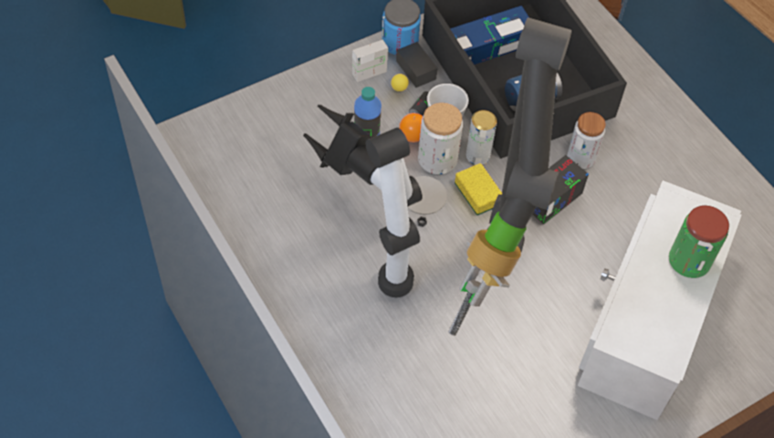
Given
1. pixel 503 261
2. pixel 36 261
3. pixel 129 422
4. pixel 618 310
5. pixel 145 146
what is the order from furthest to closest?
1. pixel 36 261
2. pixel 129 422
3. pixel 145 146
4. pixel 618 310
5. pixel 503 261

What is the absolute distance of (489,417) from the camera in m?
2.159

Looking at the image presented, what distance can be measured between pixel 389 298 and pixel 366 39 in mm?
707

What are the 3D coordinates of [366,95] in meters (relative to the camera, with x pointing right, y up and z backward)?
(-0.044, 0.264, -2.405)

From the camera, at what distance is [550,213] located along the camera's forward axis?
94.03 inches

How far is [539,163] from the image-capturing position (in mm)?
1775

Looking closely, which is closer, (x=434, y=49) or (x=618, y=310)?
(x=618, y=310)

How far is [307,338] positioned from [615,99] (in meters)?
0.882

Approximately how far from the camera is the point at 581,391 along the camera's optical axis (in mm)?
2196

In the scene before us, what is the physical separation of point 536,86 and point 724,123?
78.64 inches

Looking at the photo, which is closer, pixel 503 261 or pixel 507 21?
pixel 503 261

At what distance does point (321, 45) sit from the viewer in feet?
12.038

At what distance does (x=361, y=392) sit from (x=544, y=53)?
80.3cm

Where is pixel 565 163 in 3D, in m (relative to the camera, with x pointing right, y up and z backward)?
(0.381, 0.118, -2.408)

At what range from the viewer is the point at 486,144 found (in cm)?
242.5

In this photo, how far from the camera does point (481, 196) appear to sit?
2400mm

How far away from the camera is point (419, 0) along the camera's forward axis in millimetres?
3796
